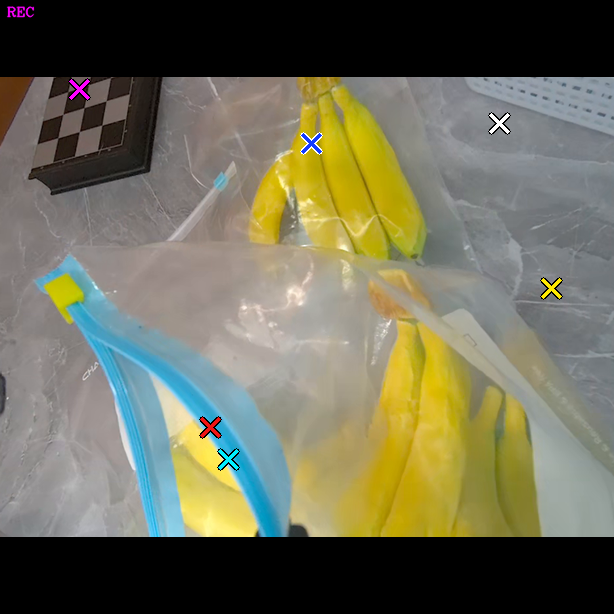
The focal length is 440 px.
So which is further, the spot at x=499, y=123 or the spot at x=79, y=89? The spot at x=79, y=89.
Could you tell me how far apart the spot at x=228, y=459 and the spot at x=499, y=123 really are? Roughly 16.8 inches.
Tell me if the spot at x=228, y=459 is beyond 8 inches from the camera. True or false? False.
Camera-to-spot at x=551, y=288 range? Roughly 14.3 inches.
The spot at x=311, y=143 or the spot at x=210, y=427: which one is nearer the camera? The spot at x=210, y=427.
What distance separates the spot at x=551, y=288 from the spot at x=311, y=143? Roughly 9.3 inches.
